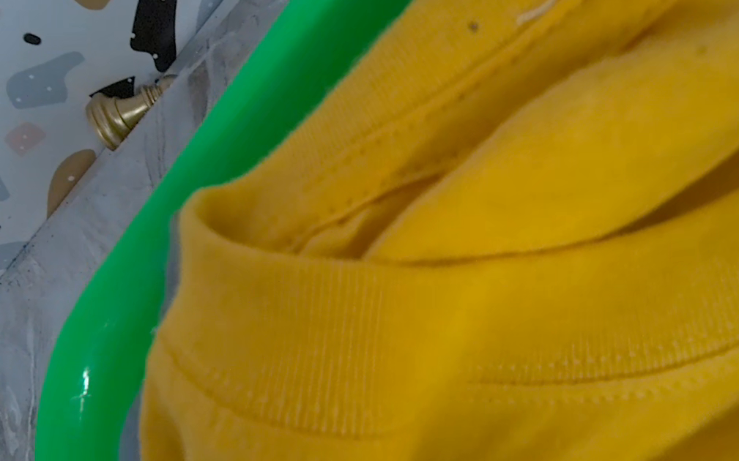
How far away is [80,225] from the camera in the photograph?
27.4 cm

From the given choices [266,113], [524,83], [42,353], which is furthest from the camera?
[42,353]

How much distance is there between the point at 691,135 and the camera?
7.0 cm

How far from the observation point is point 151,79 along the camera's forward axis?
28.6 centimetres

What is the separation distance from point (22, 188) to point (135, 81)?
90 millimetres

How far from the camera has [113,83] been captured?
0.899 feet

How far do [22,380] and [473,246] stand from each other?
0.317 metres

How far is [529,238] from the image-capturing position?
0.074m

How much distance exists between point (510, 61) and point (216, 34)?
8.56 inches

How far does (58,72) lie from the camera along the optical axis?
0.826ft

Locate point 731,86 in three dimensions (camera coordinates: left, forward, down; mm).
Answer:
(-44, 68, -16)

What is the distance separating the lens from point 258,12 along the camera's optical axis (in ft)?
0.831

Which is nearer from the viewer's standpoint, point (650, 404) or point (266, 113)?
point (650, 404)

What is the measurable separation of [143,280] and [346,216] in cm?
8.4

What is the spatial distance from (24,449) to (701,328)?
0.342 metres

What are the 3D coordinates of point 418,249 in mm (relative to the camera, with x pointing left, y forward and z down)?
(-7, 70, 3)

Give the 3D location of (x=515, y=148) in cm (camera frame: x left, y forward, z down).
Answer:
(-1.9, 6.9, -0.9)

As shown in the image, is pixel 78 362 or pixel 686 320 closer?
pixel 686 320

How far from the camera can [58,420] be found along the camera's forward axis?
13.5cm

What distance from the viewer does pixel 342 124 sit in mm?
75

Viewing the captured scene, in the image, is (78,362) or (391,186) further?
(78,362)

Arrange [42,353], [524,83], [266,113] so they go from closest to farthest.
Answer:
[524,83], [266,113], [42,353]
